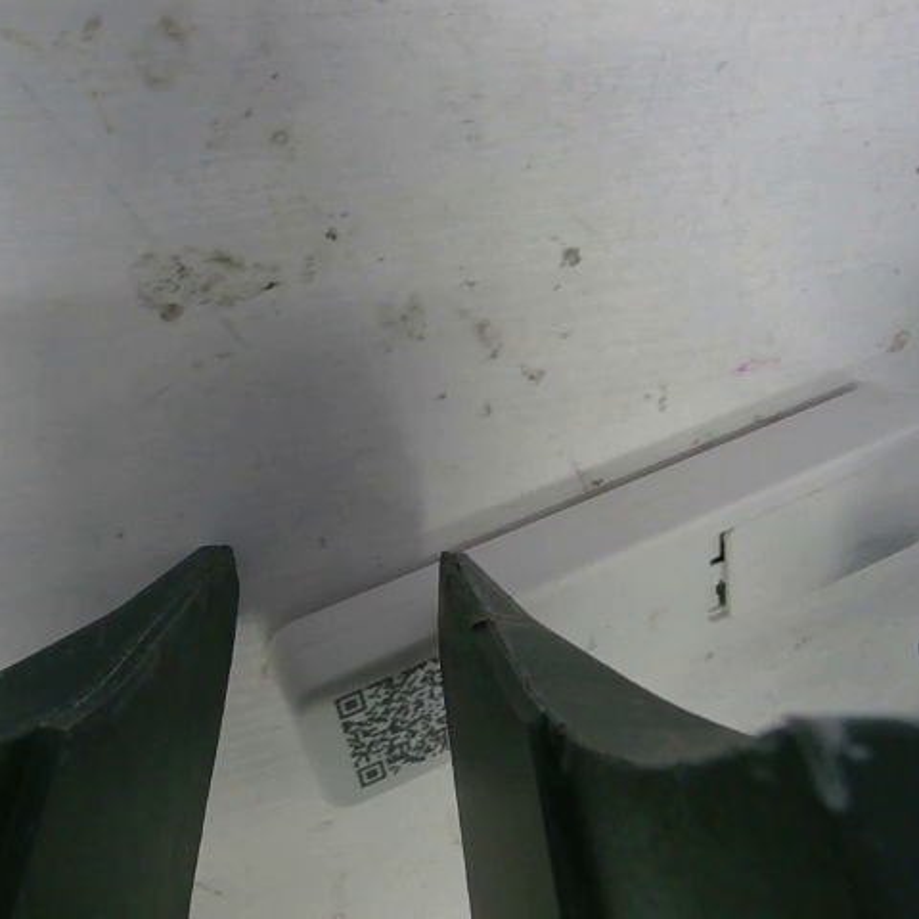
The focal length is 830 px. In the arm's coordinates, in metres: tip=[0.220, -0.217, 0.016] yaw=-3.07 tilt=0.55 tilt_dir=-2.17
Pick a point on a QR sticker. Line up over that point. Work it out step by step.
QR sticker: at (393, 713)
Spot straight below the gripper: (319, 539)
Error right in the picture ≈ 0.008 m
Error up in the picture ≈ -0.028 m
Picture right, in the arm's axes = (cos(yaw), sin(yaw)) = (cos(-3.07), sin(-3.07)) = (-0.997, -0.072)
Picture up, in the arm's axes = (-sin(yaw), cos(yaw)) = (0.072, -0.997)
Move = error right × picture right + error up × picture up = 0.008 × (-0.997, -0.072) + (-0.028) × (0.072, -0.997) = (-0.010, 0.027) m
Goal = tip + move = (0.220, -0.217) + (-0.010, 0.027) = (0.210, -0.190) m
Distance to move = √((-0.010)² + 0.027²) = 0.029 m
Already lined up (within 0.02 m)? 0.029 ≥ 0.02, so no
